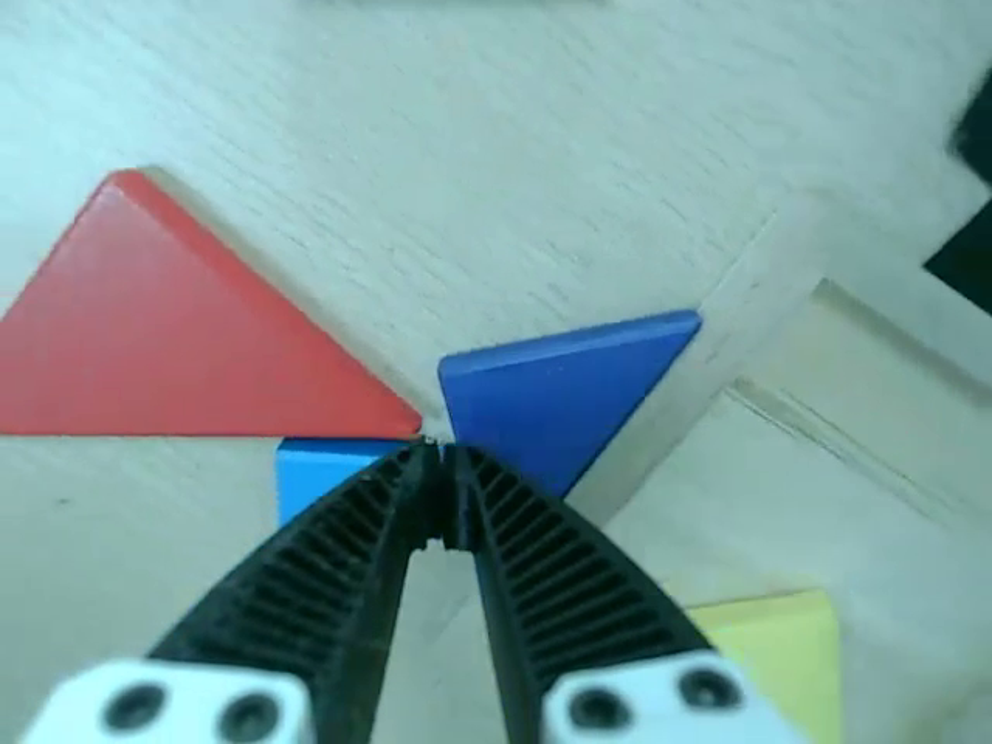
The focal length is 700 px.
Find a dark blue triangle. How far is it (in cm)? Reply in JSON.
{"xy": [566, 396], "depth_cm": 13.6}
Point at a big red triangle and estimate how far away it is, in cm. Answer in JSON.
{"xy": [186, 341], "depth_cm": 13.4}
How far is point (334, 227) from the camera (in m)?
0.132
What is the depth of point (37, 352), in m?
0.135
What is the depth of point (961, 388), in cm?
13.6
